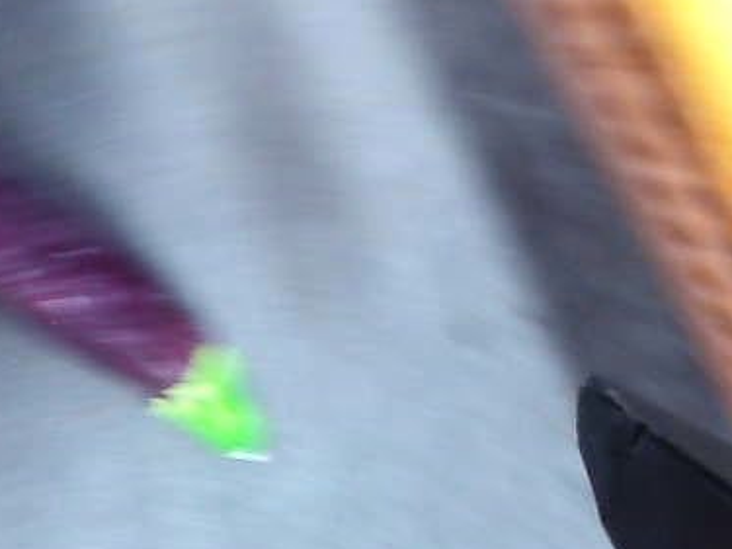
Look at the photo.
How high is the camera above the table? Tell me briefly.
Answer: It's 252 mm up.
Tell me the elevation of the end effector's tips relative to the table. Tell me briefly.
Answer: I'd estimate 124 mm.
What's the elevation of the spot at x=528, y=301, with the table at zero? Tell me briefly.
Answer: It's 0 mm up.
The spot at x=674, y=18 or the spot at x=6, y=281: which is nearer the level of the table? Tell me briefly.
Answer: It's the spot at x=6, y=281.
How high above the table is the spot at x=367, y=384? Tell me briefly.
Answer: Its height is 0 mm.
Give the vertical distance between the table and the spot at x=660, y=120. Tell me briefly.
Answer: It's 65 mm up.
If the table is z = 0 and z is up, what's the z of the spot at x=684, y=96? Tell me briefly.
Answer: Its height is 70 mm.
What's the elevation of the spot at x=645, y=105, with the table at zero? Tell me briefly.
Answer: It's 65 mm up.
